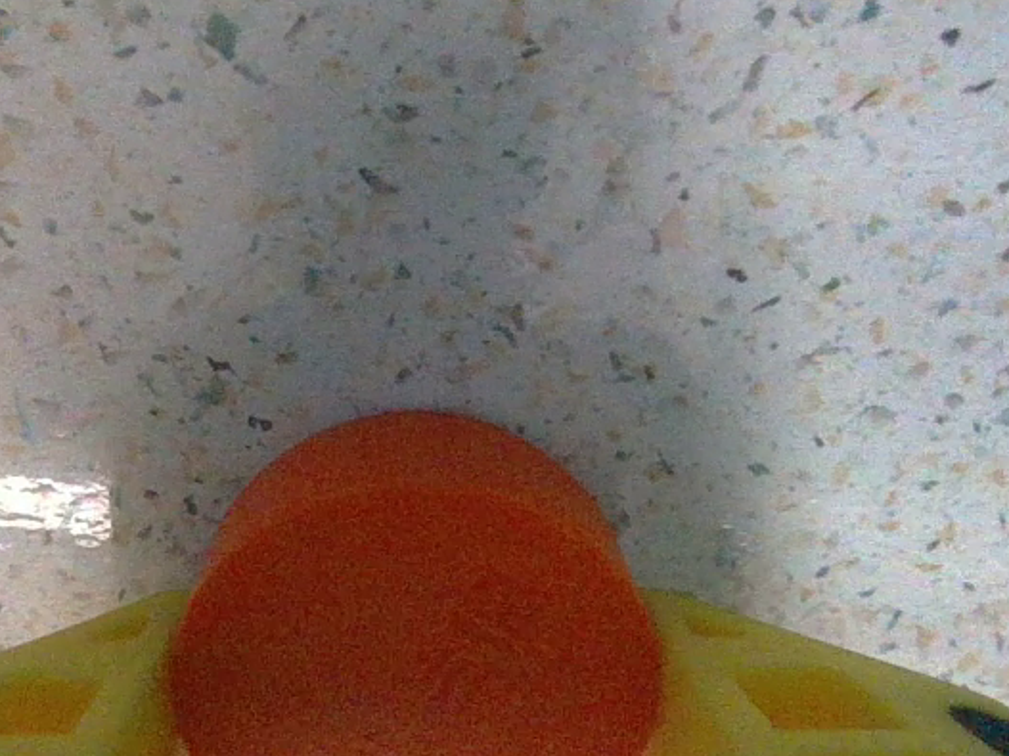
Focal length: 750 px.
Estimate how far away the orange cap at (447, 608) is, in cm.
7.4
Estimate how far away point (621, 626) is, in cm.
7.5
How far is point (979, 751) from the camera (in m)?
0.057
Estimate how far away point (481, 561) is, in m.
0.073
